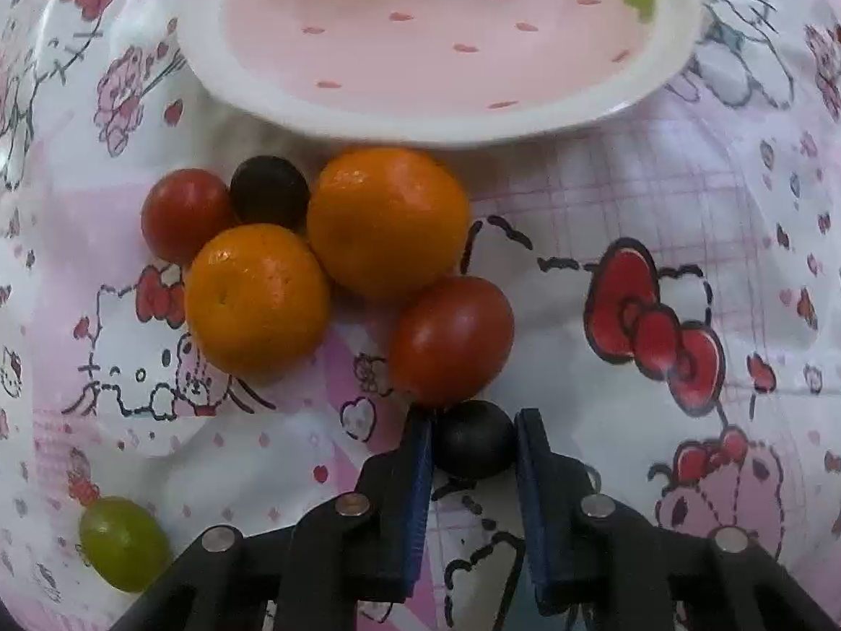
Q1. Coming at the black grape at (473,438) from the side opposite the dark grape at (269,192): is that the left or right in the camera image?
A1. Right

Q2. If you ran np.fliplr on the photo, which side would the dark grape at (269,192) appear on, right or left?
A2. Right

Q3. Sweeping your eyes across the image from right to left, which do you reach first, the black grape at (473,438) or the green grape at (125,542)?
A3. The black grape

